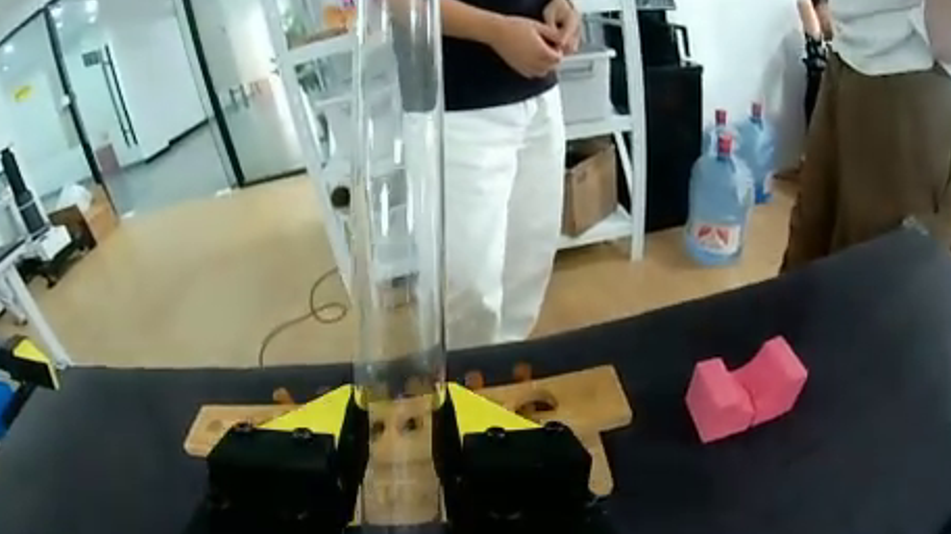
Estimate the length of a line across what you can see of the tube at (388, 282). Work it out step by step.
True size ≈ 1.9 cm
Edges: (353, 283), (443, 282)
Size in the image = √((443 - 353)² + (283 - 282)²) = 90 px
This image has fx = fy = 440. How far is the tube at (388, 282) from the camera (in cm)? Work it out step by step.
Distance from the camera = focal length · true size / size in the image = 440 · 1.9 / 90 = 9.3 cm
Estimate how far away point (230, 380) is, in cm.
36.9
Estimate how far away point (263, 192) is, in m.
3.19
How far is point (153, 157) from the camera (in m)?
3.79
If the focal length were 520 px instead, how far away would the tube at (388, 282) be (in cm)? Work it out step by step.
Distance from the camera = focal length · true size / size in the image = 520 · 1.9 / 90 = 11.0 cm
